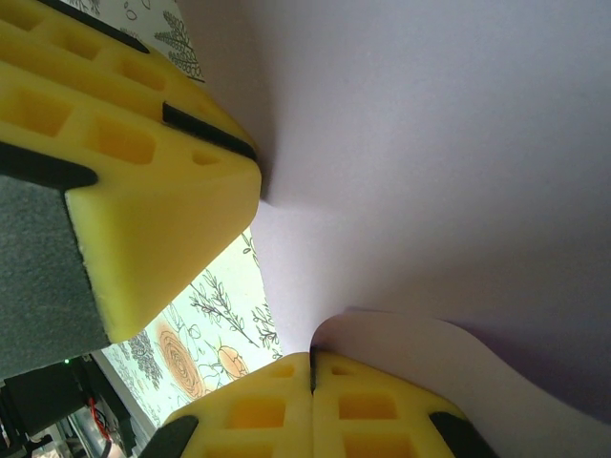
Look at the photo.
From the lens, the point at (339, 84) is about 64 mm away.
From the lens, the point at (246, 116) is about 83 mm away.
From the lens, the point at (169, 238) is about 61 mm away.
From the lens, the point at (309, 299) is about 89 mm away.
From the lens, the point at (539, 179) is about 47 mm away.
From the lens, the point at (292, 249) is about 87 mm away.
